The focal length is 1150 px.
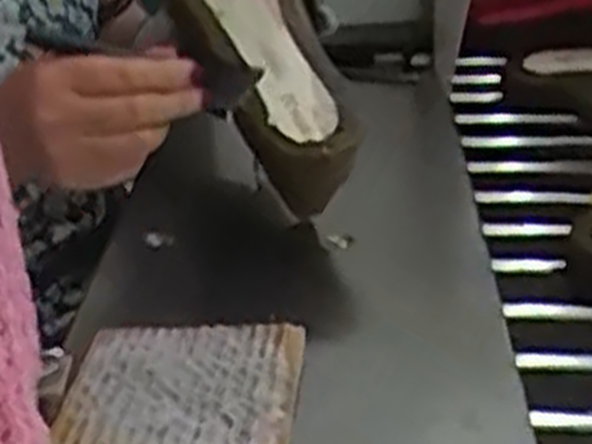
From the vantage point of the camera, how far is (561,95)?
38.46 inches

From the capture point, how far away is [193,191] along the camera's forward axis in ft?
2.95

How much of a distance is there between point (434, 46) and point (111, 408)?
23.62 inches

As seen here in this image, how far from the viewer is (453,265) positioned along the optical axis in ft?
2.68

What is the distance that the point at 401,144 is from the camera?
3.268 ft

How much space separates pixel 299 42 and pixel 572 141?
1.158ft

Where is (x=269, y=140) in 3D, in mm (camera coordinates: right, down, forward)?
(-17, -51, 715)

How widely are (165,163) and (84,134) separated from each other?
324 mm

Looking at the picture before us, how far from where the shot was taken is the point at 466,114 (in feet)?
3.53

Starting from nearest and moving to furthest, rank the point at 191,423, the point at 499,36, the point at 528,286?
the point at 191,423
the point at 528,286
the point at 499,36

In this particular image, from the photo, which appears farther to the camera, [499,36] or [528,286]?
[499,36]

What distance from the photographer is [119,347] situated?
23.71 inches

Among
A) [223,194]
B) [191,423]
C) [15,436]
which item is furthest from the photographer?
[223,194]

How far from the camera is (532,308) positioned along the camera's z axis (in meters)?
0.77

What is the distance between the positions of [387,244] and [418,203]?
4.1 cm

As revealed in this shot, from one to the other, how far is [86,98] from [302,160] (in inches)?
5.97

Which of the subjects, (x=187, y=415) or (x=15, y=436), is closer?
(x=15, y=436)

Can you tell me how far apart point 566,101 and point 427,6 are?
7.28 inches

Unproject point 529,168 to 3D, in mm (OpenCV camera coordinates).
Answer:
(189, -43, 951)

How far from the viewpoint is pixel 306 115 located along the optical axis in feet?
2.30

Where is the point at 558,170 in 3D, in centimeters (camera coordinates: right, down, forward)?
(21.2, -4.2, 95.0)

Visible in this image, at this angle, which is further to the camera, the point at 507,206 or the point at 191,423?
the point at 507,206

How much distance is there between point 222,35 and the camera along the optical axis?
2.388ft
